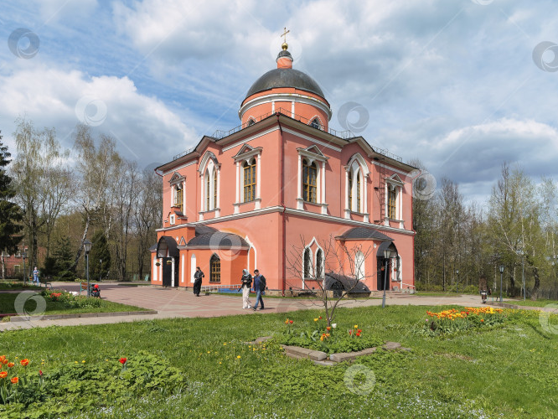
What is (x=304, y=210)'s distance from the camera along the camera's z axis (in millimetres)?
23941

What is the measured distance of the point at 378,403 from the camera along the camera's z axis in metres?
4.86

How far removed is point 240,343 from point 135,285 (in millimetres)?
30589

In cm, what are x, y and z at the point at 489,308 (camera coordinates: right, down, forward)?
(752, 352, 1414)

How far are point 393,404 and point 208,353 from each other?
3.45 m

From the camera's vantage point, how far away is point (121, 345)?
24.8 feet

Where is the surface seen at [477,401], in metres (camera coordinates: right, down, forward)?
(2.57, 2.48, 5.16)

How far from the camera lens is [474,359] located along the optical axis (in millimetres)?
7493

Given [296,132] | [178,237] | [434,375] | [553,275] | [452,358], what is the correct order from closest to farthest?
[434,375]
[452,358]
[296,132]
[178,237]
[553,275]

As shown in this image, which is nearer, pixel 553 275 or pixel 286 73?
pixel 286 73

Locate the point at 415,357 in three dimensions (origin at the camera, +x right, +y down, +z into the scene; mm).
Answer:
(2495, 2703, 7282)

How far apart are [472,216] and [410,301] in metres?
27.8

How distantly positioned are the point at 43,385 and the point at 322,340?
450 cm

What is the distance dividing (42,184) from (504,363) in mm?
39108

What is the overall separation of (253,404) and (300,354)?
249 cm

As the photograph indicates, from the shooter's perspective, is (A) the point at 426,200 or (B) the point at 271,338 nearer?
(B) the point at 271,338

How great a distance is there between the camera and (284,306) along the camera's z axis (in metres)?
16.9

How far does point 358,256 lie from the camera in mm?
25579

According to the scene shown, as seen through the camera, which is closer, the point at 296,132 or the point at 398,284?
the point at 296,132

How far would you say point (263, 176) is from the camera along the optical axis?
23.9 meters

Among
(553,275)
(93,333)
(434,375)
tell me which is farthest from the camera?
(553,275)

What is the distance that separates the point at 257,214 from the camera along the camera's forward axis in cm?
2378

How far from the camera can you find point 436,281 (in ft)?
145
